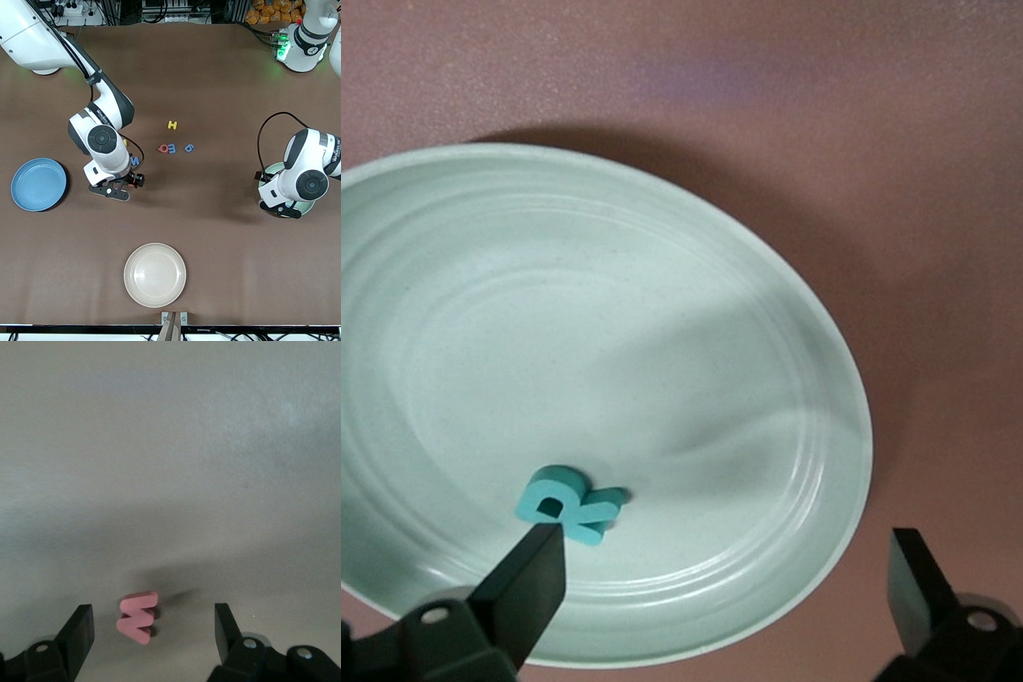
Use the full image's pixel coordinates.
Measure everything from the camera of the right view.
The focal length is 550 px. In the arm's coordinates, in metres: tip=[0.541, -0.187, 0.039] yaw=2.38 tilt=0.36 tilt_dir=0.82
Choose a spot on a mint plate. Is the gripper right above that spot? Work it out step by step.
Mint plate: pixel (432, 285)
Going straight down, the gripper lands at: (733, 467)
Offset right in the picture: about -0.092 m
Offset up in the picture: about 0.073 m
Picture right, in the arm's axes = (cos(yaw), sin(yaw)) = (cos(2.38), sin(2.38)) = (-0.724, 0.690)
Picture up, in the arm's axes = (-sin(yaw), cos(yaw)) = (-0.690, -0.724)
Move = offset right * picture right + offset up * picture up = -0.092 * (-0.724, 0.690) + 0.073 * (-0.690, -0.724) = (0.016, -0.116) m
Target = tip + move = (0.541, -0.187) + (0.016, -0.116) = (0.557, -0.303) m
Distance to move = sqrt(0.016^2 + (-0.116)^2) = 0.117 m
Lined up (within 0.02 m)? 0.117 >= 0.02, so no
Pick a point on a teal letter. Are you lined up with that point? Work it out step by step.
Teal letter: pixel (561, 508)
Going straight down, the gripper lands at: (733, 467)
Offset right in the picture: about -0.065 m
Offset up in the picture: about -0.015 m
Picture right, in the arm's axes = (cos(yaw), sin(yaw)) = (cos(2.38), sin(2.38)) = (-0.724, 0.690)
Picture up, in the arm's axes = (-sin(yaw), cos(yaw)) = (-0.690, -0.724)
Move = offset right * picture right + offset up * picture up = -0.065 * (-0.724, 0.690) + (-0.015) * (-0.690, -0.724) = (0.057, -0.034) m
Target = tip + move = (0.541, -0.187) + (0.057, -0.034) = (0.598, -0.221) m
Distance to move = sqrt(0.057^2 + (-0.034)^2) = 0.066 m
Lined up (within 0.02 m)? 0.066 >= 0.02, so no
